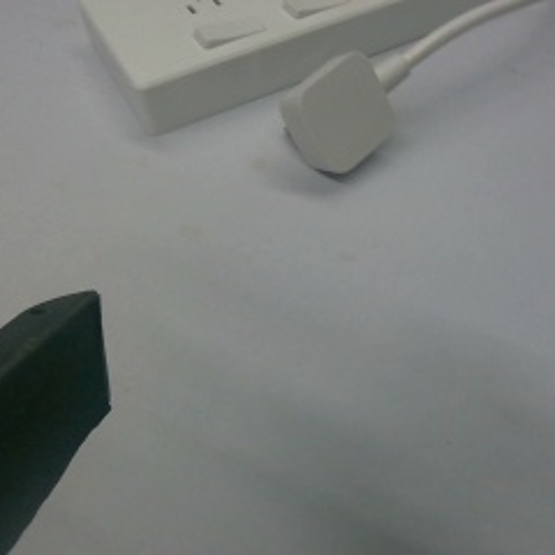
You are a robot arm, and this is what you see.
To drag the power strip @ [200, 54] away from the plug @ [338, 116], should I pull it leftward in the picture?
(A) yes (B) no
A
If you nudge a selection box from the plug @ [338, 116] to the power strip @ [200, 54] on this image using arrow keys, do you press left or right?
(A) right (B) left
B
